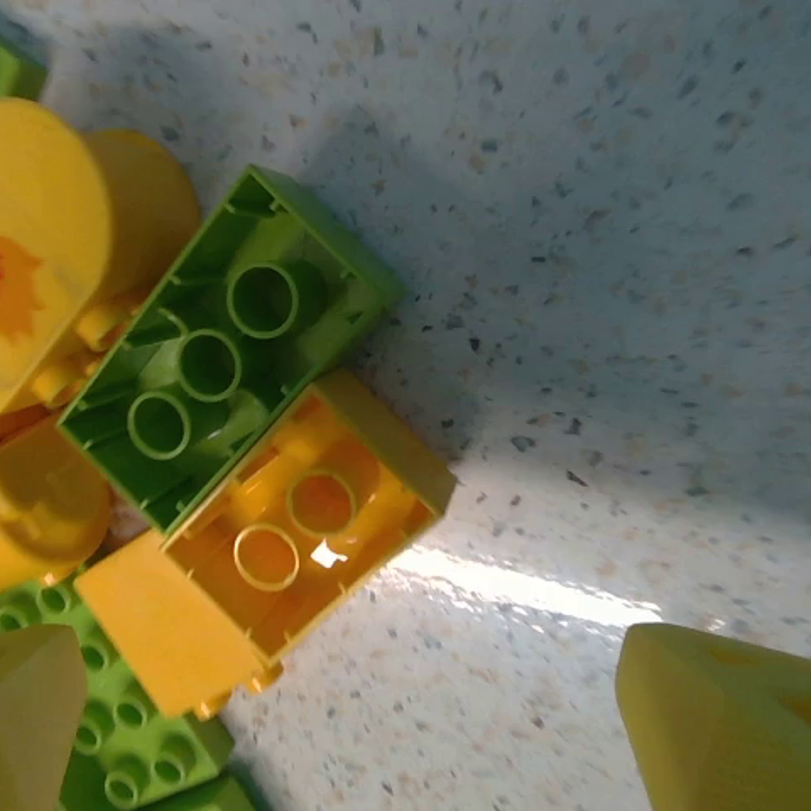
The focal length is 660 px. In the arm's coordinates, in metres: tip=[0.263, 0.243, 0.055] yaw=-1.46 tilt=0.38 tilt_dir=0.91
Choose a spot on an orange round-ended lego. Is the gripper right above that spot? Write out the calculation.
Orange round-ended lego: at (38, 228)
Where the gripper would land: (387, 580)
Gap right in the image ~ -0.058 m
Gap up in the image ~ 0.062 m
Image right, in the arm's axes = (cos(yaw), sin(yaw)) = (cos(-1.46), sin(-1.46)) = (0.111, -0.994)
Image up, in the arm's axes = (-sin(yaw), cos(yaw)) = (0.994, 0.111)
Move = gap right * image right + gap up * image up = -0.058 * (0.111, -0.994) + 0.062 * (0.994, 0.111) = (0.055, 0.065) m
Target = tip + move = (0.263, 0.243) + (0.055, 0.065) = (0.318, 0.308) m
Length of the move = sqrt(0.055**2 + 0.065**2) = 0.085 m
Lined up (within 0.02 m)? 0.085 >= 0.02, so no
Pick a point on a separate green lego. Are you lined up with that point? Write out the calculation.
Separate green lego: at (274, 288)
Where the gripper would land: (387, 580)
Gap right in the image ~ -0.024 m
Gap up in the image ~ 0.051 m
Image right, in the arm's axes = (cos(yaw), sin(yaw)) = (cos(-1.46), sin(-1.46)) = (0.111, -0.994)
Image up, in the arm's axes = (-sin(yaw), cos(yaw)) = (0.994, 0.111)
Move = gap right * image right + gap up * image up = -0.024 * (0.111, -0.994) + 0.051 * (0.994, 0.111) = (0.048, 0.030) m
Target = tip + move = (0.263, 0.243) + (0.048, 0.030) = (0.311, 0.273) m
Length of the move = sqrt(0.048**2 + 0.030**2) = 0.057 m
Lined up (within 0.02 m)? 0.057 >= 0.02, so no
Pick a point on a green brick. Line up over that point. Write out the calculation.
Green brick: at (139, 756)
Where the gripper would land: (387, 580)
Gap right in the image ~ -0.065 m
Gap up in the image ~ -0.059 m
Image right, in the arm's axes = (cos(yaw), sin(yaw)) = (cos(-1.46), sin(-1.46)) = (0.111, -0.994)
Image up, in the arm's axes = (-sin(yaw), cos(yaw)) = (0.994, 0.111)
Move = gap right * image right + gap up * image up = -0.065 * (0.111, -0.994) + (-0.059) * (0.994, 0.111) = (-0.066, 0.058) m
Target = tip + move = (0.263, 0.243) + (-0.066, 0.058) = (0.197, 0.301) m
Length of the move = sqrt((-0.066)**2 + 0.058**2) = 0.088 m
Lined up before the move (within 0.02 m)? 0.088 >= 0.02, so no
